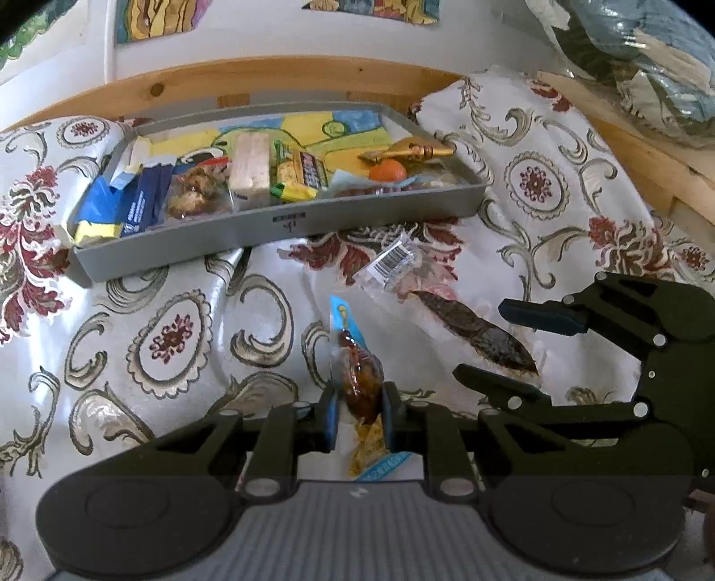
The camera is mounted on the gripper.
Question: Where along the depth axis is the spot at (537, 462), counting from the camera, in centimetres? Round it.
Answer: 6 centimetres

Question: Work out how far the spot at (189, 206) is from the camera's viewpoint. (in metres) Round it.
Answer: 0.23 metres

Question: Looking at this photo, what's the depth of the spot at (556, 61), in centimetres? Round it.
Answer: 50 centimetres

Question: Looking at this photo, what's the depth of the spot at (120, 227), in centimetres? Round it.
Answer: 22 centimetres

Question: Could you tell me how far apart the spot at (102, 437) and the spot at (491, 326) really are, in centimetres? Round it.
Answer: 25 centimetres

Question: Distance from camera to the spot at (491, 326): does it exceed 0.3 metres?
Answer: no

